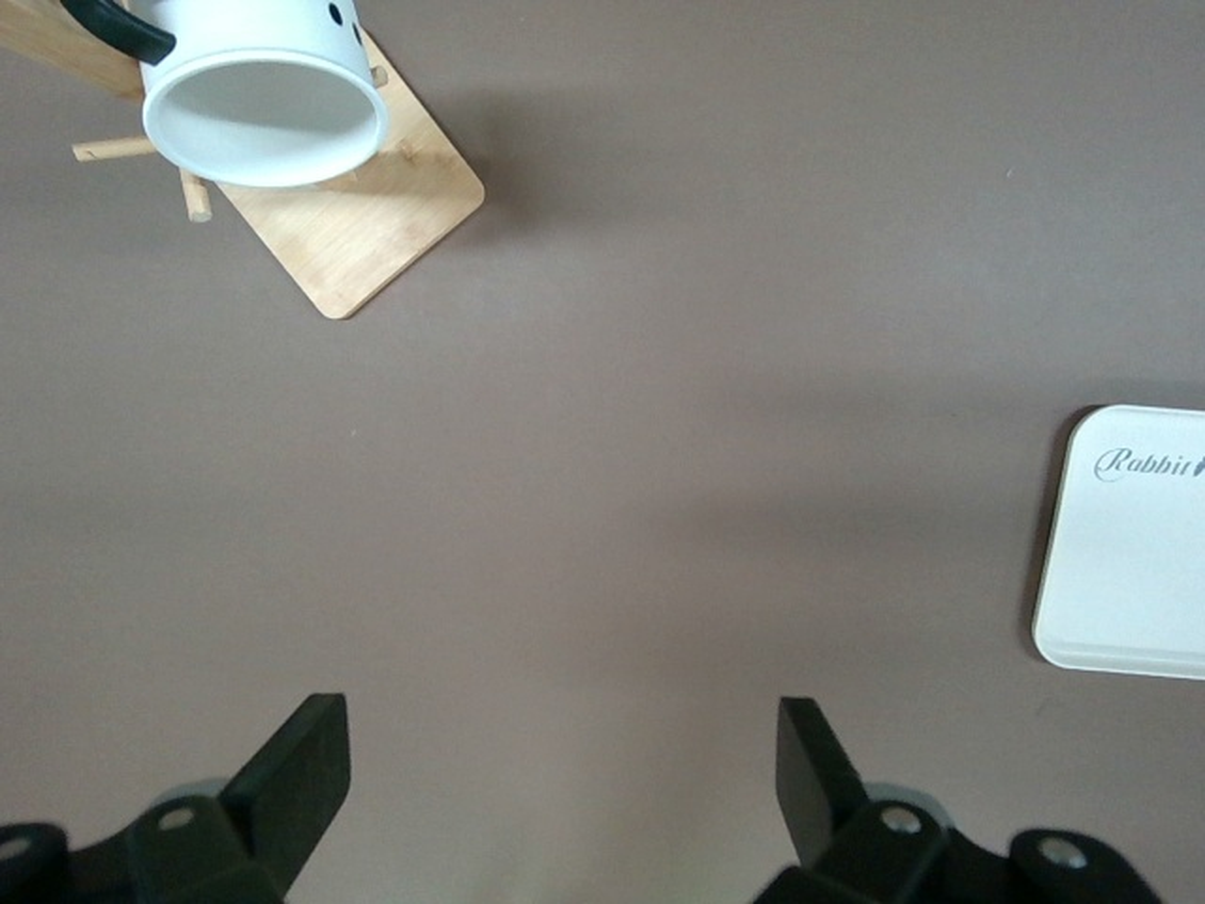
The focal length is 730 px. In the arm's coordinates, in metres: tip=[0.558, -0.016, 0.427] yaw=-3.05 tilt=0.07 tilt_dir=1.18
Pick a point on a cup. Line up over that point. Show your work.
Cup: at (260, 93)
Where the gripper would land: (613, 456)
Error right in the picture ~ -0.143 m
Error up in the picture ~ 0.199 m
Picture right, in the arm's axes = (cos(yaw), sin(yaw)) = (cos(-3.05), sin(-3.05)) = (-0.996, -0.091)
Picture up, in the arm's axes = (-sin(yaw), cos(yaw)) = (0.091, -0.996)
Move = error right * picture right + error up * picture up = -0.143 * (-0.996, -0.091) + 0.199 * (0.091, -0.996) = (0.161, -0.185) m
Target = tip + move = (0.558, -0.016) + (0.161, -0.185) = (0.719, -0.201) m
Distance to move = sqrt(0.161**2 + (-0.185)**2) = 0.245 m
Lined up before the move (within 0.02 m)? 0.245 >= 0.02, so no
